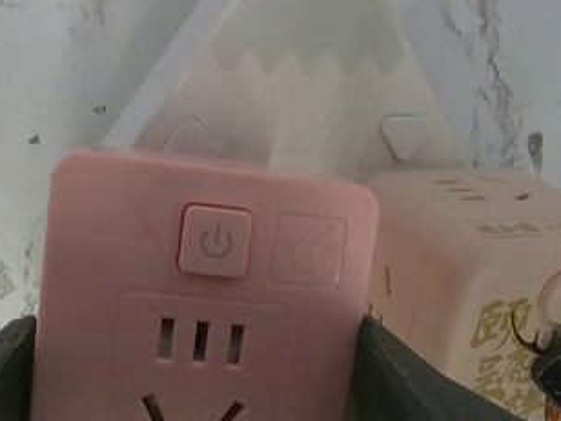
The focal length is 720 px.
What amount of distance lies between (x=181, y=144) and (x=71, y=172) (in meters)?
0.078

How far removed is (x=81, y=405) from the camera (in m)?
0.123

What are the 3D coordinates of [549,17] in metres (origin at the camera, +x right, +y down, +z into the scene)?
(0.099, -0.072, 0.281)

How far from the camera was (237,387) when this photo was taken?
0.421 feet

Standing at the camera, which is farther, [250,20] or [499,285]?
[250,20]

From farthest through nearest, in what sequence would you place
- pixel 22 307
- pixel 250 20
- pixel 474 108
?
pixel 474 108, pixel 22 307, pixel 250 20

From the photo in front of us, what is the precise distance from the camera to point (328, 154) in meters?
0.209

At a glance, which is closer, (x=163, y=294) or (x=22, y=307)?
(x=163, y=294)

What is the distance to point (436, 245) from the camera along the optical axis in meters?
0.174

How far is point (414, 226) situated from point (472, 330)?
0.031 metres

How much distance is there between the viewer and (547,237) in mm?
170

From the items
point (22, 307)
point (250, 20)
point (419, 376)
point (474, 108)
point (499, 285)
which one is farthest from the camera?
point (474, 108)

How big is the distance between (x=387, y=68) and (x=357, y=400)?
0.107 metres

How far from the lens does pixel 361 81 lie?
0.209 metres

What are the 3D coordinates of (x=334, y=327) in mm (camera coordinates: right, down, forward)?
(10, 21, 131)

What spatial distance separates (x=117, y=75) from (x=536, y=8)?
0.520 ft

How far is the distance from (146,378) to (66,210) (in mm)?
33

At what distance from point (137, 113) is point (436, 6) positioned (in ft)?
0.394

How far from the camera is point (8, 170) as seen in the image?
0.216m

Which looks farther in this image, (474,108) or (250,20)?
(474,108)

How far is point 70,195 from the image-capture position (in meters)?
0.119

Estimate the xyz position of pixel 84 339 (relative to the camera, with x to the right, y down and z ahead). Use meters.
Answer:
(-0.034, 0.023, 0.122)

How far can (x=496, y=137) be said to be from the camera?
0.277 m
